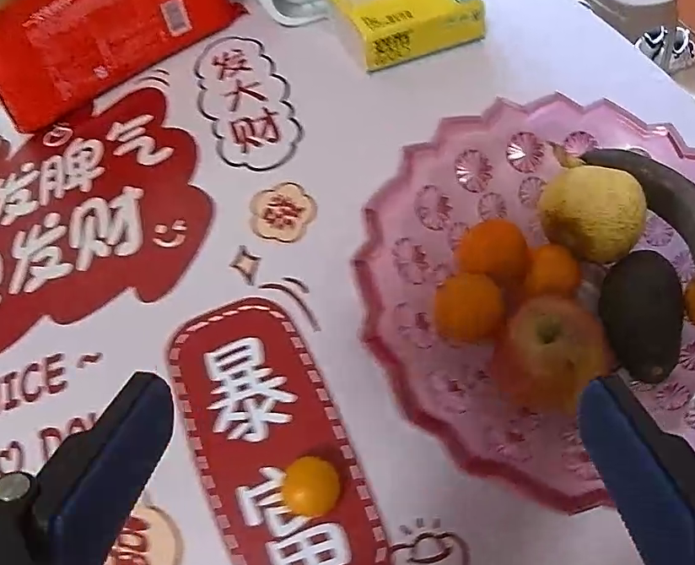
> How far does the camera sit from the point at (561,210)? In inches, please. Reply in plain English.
It's roughly 11.6 in from the lens.
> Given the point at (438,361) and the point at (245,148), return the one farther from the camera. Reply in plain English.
It would be the point at (245,148).
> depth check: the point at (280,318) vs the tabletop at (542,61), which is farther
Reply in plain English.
I'd go with the tabletop at (542,61).
